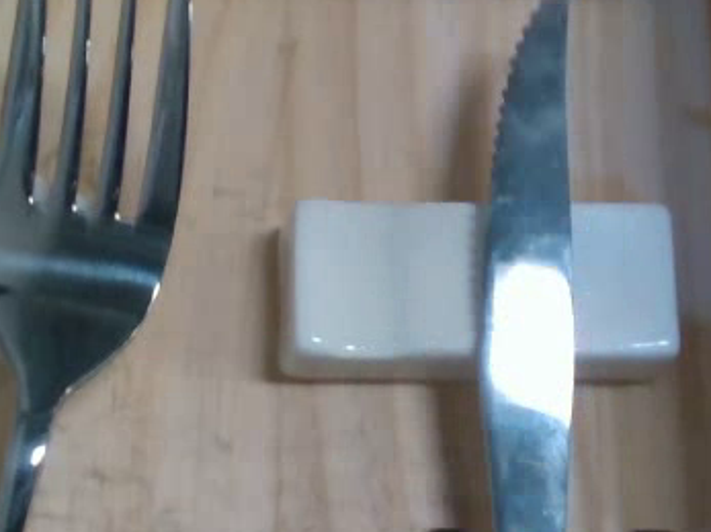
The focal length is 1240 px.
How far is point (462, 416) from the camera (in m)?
0.244
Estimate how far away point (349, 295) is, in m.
0.232
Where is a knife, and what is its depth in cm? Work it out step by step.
Location: (525, 346)
Endpoints: (480, 363), (574, 363)
Size in pixels = 574 - 480 = 94 px
True size ≈ 1.7 cm
Distance = focal length · true size / size in pixels = 1240 · 1.7 / 94 = 22.4 cm
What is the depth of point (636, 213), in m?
0.239
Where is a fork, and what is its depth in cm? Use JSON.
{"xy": [70, 273], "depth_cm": 22.0}
